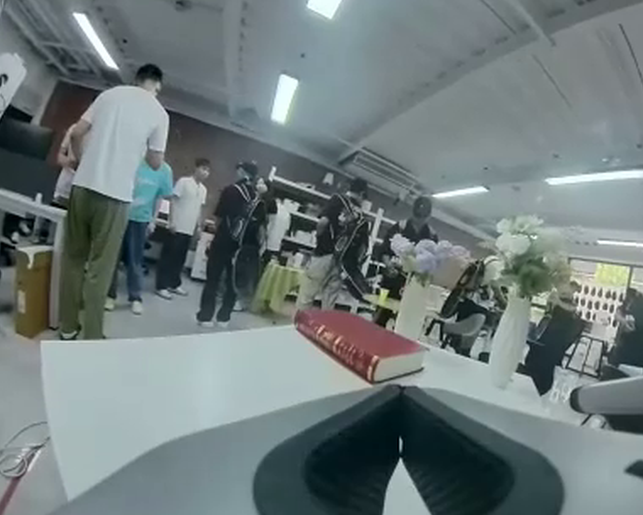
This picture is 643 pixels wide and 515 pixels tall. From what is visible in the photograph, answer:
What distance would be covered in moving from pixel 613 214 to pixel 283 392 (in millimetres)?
5290

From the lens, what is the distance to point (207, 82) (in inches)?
136.67

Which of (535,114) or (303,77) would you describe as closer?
(535,114)

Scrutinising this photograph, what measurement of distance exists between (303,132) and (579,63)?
4026 millimetres

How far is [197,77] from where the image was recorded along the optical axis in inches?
133.33

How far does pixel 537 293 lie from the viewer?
0.420 m

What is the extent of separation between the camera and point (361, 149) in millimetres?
4073

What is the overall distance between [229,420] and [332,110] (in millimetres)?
3863

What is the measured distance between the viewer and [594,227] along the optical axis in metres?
3.150

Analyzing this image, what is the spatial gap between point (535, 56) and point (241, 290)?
322.3 cm

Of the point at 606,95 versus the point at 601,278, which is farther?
the point at 601,278

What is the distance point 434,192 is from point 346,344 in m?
4.675

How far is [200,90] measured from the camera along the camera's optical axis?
3.745 metres

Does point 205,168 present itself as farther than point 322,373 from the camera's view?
Yes

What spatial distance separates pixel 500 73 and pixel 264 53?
2488 millimetres

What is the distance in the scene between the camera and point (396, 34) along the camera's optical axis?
1.735m

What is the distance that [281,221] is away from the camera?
3.715 m

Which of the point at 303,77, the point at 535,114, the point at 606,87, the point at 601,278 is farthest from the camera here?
the point at 601,278

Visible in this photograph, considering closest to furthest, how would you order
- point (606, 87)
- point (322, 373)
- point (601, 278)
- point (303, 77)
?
1. point (322, 373)
2. point (606, 87)
3. point (303, 77)
4. point (601, 278)

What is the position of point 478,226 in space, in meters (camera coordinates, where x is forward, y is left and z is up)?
(4.433, -3.087, 0.665)

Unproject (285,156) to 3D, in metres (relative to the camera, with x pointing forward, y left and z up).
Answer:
(4.526, 0.694, 1.779)

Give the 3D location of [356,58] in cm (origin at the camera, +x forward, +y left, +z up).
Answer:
(222.1, -23.4, 201.1)

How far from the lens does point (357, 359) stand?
16.98 inches
